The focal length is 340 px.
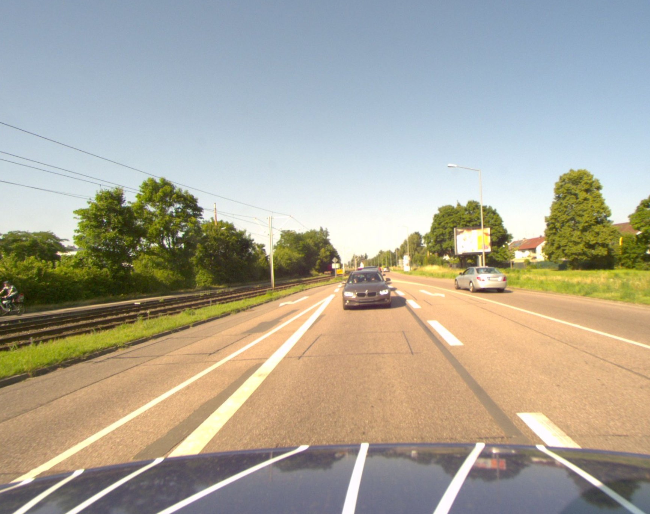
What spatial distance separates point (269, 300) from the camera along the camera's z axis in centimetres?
1957

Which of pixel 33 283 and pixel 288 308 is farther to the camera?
pixel 33 283

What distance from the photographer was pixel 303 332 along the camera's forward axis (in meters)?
9.30

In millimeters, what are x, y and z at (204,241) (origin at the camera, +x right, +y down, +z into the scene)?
(-12972, -1613, 39859)

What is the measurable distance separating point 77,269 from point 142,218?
27.8 ft

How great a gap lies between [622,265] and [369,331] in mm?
56844

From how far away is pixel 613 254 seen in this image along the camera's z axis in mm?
44676

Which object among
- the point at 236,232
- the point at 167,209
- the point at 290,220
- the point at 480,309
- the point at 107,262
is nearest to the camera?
the point at 480,309

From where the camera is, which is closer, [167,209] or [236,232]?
[167,209]

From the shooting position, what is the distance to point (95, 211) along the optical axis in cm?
2882

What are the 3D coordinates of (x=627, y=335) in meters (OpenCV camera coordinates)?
(6.76, 1.74, 6.78)

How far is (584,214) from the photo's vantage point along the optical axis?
146 ft

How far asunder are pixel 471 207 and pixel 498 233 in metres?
7.55

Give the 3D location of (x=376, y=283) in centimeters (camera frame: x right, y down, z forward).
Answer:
(214, 108, 1334)

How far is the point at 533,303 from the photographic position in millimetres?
12796

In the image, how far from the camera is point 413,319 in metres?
10.2

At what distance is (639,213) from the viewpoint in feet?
110

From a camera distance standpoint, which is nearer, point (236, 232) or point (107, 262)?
point (107, 262)

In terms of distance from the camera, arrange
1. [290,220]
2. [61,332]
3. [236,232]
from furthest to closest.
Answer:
[236,232], [290,220], [61,332]

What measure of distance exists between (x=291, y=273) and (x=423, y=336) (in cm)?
6943

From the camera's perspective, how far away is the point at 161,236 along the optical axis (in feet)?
123

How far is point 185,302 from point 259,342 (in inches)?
629

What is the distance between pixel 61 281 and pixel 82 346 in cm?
1986
